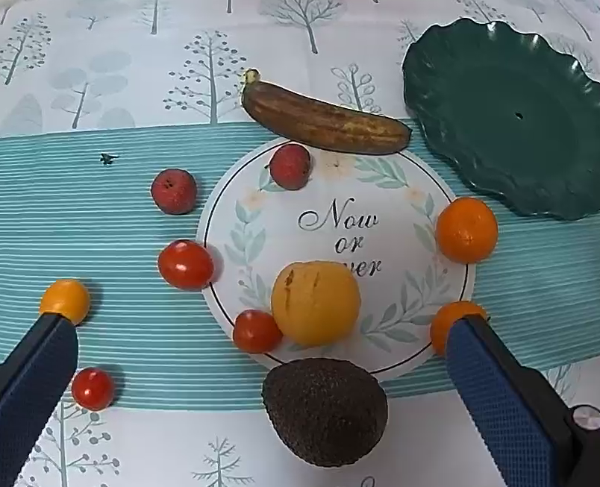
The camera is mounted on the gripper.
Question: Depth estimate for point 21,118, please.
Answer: 365mm

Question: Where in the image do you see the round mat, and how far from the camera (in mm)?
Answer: 337,207, 341mm

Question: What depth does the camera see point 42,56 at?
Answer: 405mm

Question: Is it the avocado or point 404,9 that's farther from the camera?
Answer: point 404,9

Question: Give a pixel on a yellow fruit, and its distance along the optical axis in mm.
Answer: 317,304, 255mm

